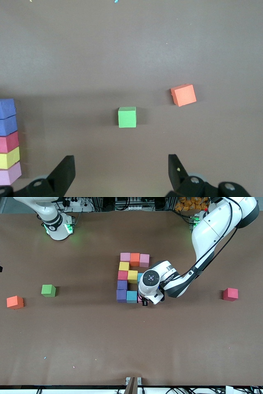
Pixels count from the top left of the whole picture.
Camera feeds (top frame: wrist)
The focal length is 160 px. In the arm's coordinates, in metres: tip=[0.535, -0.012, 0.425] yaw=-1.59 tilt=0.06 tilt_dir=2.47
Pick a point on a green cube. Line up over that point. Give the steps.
Green cube: at (127, 116)
Spot straight below the gripper: (132, 96)
Gap right in the image ~ -0.019 m
Gap up in the image ~ -0.063 m
Image right, in the arm's axes = (cos(yaw), sin(yaw)) = (cos(-1.59), sin(-1.59)) = (-0.019, -1.000)
Image up, in the arm's axes = (-sin(yaw), cos(yaw)) = (1.000, -0.019)
Move = gap right * image right + gap up * image up = -0.019 * (-0.019, -1.000) + (-0.063) * (1.000, -0.019) = (-0.063, 0.020) m
Target = tip + move = (0.535, -0.012) + (-0.063, 0.020) = (0.472, 0.008) m
Length of the move = sqrt((-0.063)**2 + 0.020**2) = 0.066 m
Lined up to begin with (within 0.02 m)? 0.066 >= 0.02, so no
